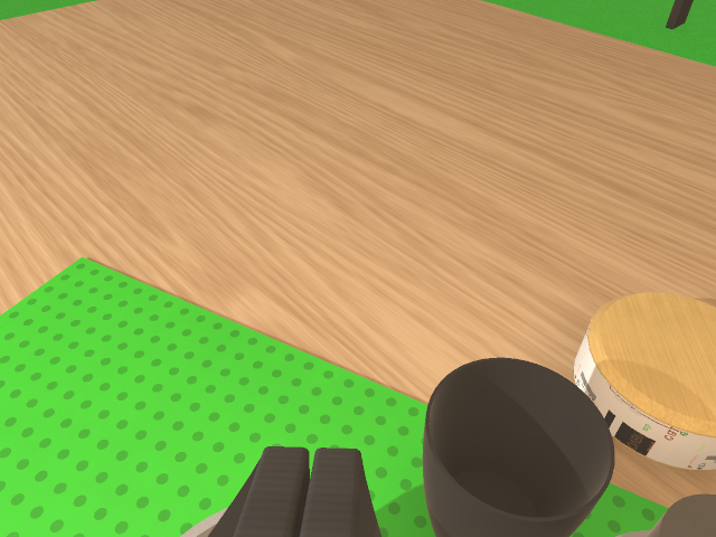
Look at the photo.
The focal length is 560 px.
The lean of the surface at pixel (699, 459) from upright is 0 degrees.
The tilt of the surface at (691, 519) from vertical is 90 degrees.
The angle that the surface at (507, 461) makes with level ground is 78 degrees.
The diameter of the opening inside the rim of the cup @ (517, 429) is 5.8 cm.
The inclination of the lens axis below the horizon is 41 degrees.
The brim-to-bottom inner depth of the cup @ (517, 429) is 6.5 cm.
